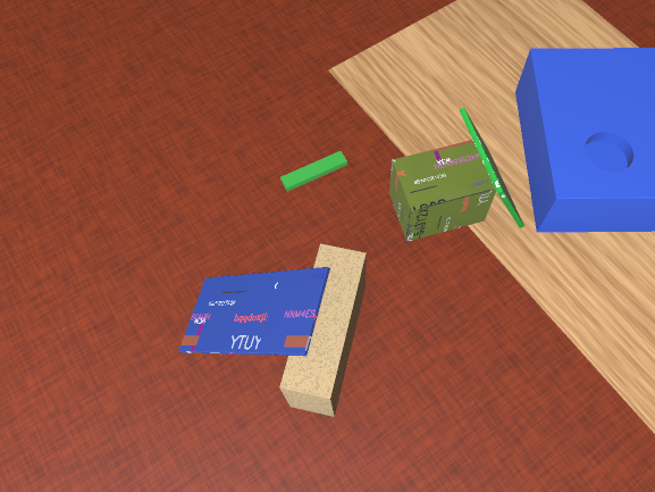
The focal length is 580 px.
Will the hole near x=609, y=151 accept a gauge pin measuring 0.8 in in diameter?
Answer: yes
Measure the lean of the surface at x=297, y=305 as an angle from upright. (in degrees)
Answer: 56 degrees
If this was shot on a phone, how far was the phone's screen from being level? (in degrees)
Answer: 27 degrees
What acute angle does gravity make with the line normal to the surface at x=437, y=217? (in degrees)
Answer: 90 degrees
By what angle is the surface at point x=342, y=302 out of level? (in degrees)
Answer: 0 degrees
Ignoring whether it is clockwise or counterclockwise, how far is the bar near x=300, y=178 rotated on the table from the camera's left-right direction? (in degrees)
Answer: 27 degrees
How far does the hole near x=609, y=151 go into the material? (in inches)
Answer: 0.5 in
